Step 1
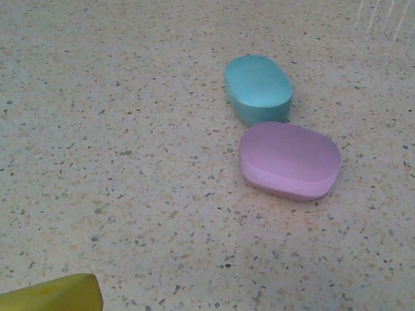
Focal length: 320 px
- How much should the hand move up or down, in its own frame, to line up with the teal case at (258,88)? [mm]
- Around 25 mm up, I think.
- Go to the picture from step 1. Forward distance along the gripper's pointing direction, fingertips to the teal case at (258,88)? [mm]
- 150 mm forward.
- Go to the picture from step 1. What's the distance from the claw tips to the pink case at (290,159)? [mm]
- Around 97 mm, I'd say.
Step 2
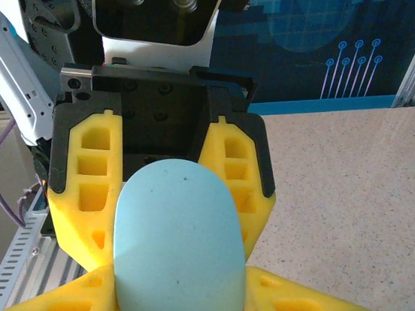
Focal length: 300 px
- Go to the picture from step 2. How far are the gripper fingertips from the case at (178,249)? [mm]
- Something like 15 mm.
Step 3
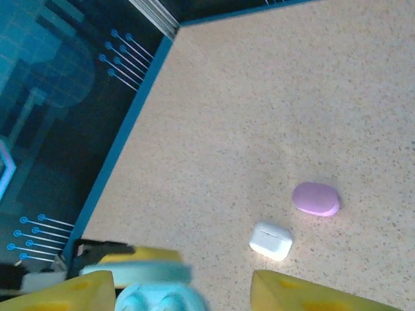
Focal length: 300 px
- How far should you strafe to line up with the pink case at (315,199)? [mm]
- That's 179 mm right.
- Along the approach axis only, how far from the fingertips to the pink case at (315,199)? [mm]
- Roughly 265 mm.
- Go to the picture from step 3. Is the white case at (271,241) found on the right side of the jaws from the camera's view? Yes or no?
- yes
